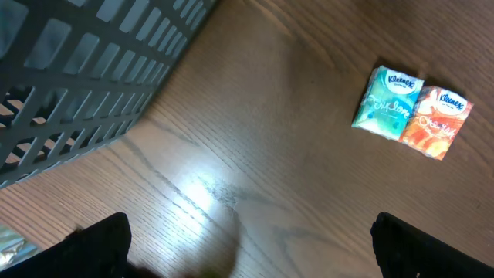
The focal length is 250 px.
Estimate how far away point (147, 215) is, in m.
0.348
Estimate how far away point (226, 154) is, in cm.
33.2
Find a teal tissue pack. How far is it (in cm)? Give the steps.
Location: (384, 113)
Edge pixels: (377, 134), (399, 73)
Size in pixels = √((399 - 377)² + (134 - 73)²) = 65 px
Physical size ≈ 7.2 cm
Distance = focal length × physical size / size in pixels = 250 × 7.2 / 65 = 27.7 cm
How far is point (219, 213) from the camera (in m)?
0.341
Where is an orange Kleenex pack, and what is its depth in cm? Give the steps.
Location: (443, 108)
Edge pixels: (419, 150), (451, 91)
Size in pixels = √((451 - 419)² + (150 - 91)²) = 67 px
Physical size ≈ 7.3 cm
Distance = focal length × physical size / size in pixels = 250 × 7.3 / 67 = 27.2 cm
